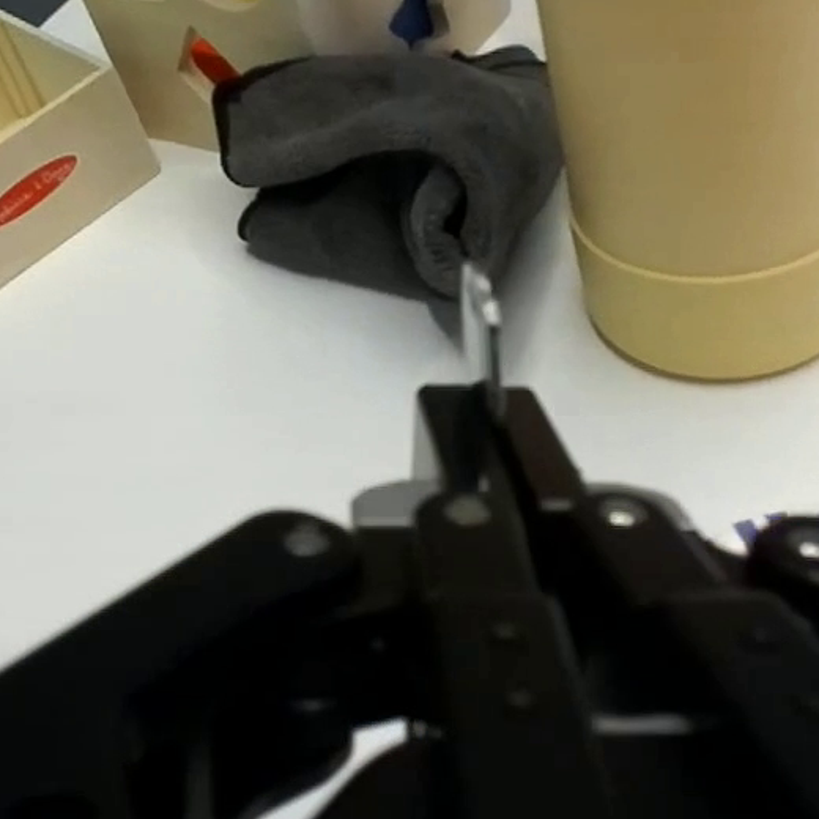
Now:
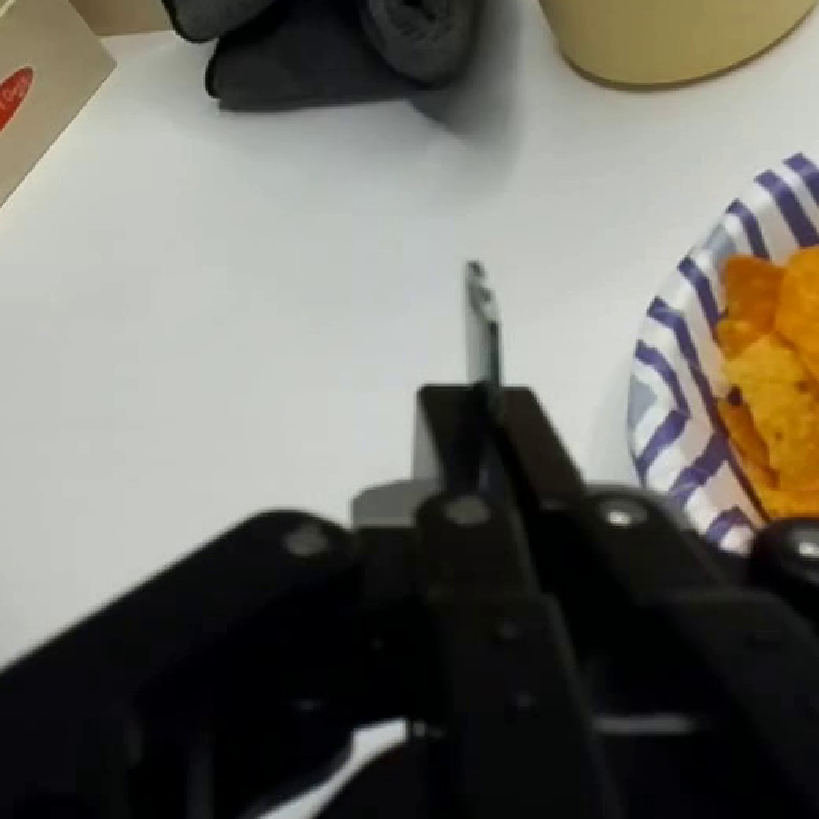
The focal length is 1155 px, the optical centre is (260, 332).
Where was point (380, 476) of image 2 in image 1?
hidden
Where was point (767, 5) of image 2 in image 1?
[795, 331]
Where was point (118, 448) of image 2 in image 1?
[50, 575]
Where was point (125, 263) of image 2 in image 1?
[111, 381]
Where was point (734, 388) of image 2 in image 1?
hidden
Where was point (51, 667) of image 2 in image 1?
on the gripper
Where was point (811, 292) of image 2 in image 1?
hidden
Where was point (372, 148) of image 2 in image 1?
[380, 342]
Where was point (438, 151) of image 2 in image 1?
[442, 367]
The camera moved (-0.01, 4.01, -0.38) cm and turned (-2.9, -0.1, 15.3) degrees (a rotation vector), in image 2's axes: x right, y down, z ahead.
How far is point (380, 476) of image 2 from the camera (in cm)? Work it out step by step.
Match in image 1: hidden, so can't triangulate
Depth ≈ 35.5 cm
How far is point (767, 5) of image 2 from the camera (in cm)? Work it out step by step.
Match in image 1: (795, 331)
Lens distortion: small
With the camera's turn undone = (795, 331) rotated by (2.9, 0.1, -15.3) degrees = (773, 131)
Parallax in y = 131 − 5 = 126 px
Pixels from centre = 131 − 332 = -201 px
Depth = (focal length × move down − pixels from centre × move ahead) / parallax = (1155 × 4.01 − (-201) × (-0.38)) / 126 = (4631.55 − 76.38) / 126 = 4555.17 / 126 = 36.2 cm
